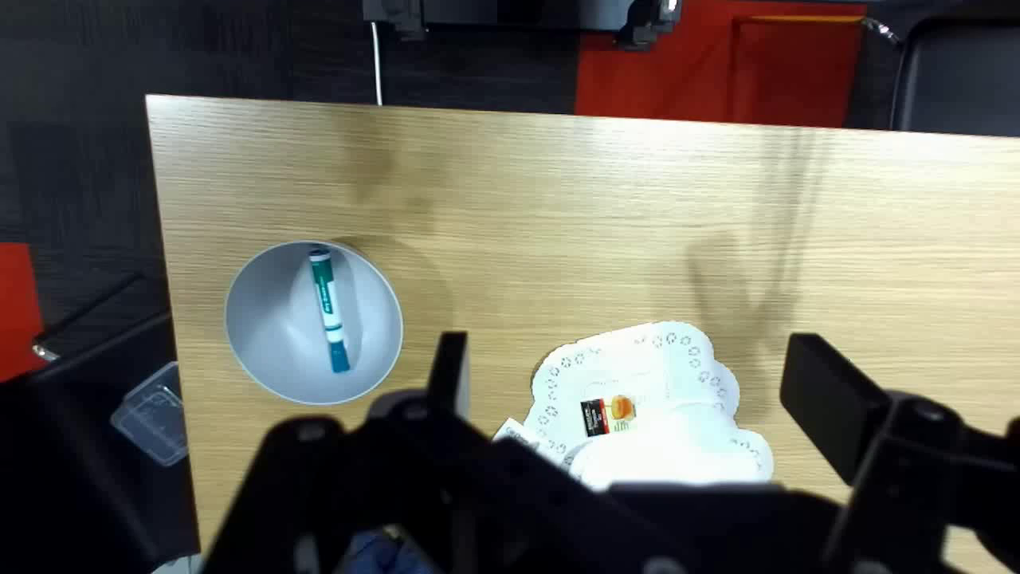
the pale grey bowl at column 274, row 320 physical width (mm) ... 169
d(the marker at column 316, row 256, the pale grey bowl at column 274, row 320) (mm) ... 93
the marker at column 316, row 256 depth (from camera) (mm) ... 583
